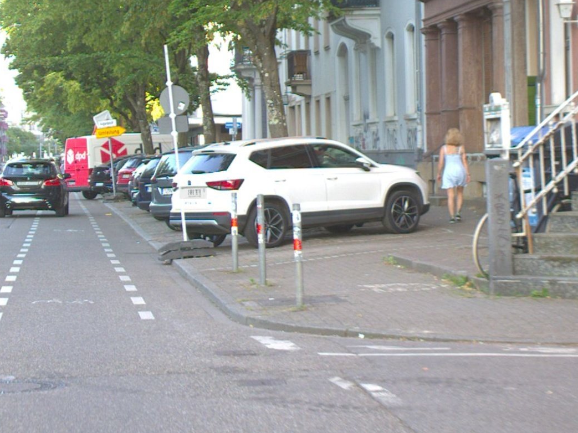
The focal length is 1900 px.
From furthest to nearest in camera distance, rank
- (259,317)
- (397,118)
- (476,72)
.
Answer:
(397,118) → (476,72) → (259,317)

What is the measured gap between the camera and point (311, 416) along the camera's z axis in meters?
10.7

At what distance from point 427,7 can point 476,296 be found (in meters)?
26.8

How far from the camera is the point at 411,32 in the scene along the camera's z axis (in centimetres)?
4648

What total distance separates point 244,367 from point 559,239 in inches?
213

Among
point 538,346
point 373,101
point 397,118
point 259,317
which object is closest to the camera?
point 538,346

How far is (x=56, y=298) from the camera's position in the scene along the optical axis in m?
20.1

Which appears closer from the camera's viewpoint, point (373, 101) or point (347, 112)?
point (373, 101)

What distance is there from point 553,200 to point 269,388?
243 inches

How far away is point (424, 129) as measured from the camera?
45.3 metres

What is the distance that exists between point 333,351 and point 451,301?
11.3ft

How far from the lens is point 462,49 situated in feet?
132

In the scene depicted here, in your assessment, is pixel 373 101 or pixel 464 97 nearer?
pixel 464 97

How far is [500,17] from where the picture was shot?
126 feet

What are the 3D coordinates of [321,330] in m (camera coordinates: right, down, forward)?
(0.26, 0.93, 15.52)

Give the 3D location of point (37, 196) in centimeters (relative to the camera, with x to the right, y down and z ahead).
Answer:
(-651, -50, 4904)

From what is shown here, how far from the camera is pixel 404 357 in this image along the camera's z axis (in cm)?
1358

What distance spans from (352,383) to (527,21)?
23241mm

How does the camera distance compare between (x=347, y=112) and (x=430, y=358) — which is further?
(x=347, y=112)

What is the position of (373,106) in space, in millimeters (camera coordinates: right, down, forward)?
(2355, -3035, 52899)

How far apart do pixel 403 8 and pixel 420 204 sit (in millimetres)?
17865

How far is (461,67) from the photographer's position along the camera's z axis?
40.3 meters

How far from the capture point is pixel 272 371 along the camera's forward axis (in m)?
12.9
